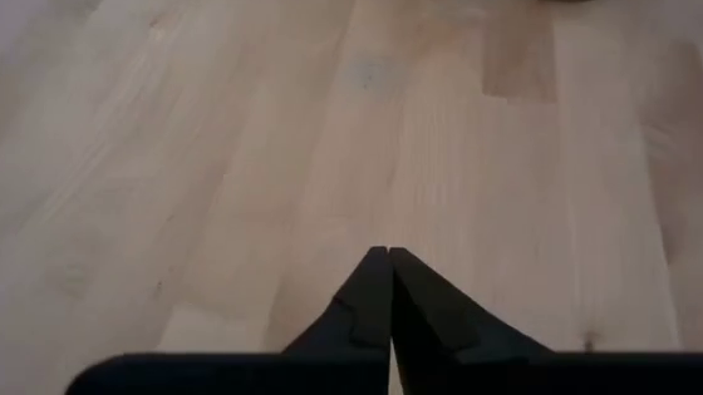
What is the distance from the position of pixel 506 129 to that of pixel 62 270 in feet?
0.780

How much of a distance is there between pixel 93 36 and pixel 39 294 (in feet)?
0.569

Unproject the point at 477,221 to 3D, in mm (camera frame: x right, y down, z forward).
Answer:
(63, 12, 202)

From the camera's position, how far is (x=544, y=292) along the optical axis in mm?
185

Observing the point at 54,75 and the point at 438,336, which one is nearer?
the point at 438,336

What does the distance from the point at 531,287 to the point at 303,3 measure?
9.17 inches

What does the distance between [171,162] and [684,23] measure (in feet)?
1.144

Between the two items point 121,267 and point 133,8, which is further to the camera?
point 133,8

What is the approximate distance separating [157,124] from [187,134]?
0.020 m

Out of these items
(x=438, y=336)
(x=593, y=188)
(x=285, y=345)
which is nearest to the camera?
(x=438, y=336)

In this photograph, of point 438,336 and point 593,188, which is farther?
point 593,188

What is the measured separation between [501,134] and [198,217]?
0.169 metres

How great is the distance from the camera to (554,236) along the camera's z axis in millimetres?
199

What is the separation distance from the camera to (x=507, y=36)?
0.268m

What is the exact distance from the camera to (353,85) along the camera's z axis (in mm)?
245

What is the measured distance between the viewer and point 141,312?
6.98 inches

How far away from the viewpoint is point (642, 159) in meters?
0.221

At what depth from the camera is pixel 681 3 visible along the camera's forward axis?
289 mm

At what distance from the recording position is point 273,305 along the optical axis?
0.589 ft

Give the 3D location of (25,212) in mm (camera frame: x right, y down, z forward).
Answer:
(-163, 8, 200)

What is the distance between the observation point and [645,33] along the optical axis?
0.273 meters

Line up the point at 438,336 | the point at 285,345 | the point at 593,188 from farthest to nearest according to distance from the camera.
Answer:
the point at 593,188
the point at 285,345
the point at 438,336

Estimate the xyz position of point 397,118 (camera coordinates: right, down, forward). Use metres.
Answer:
(0.026, -0.046, 0.234)
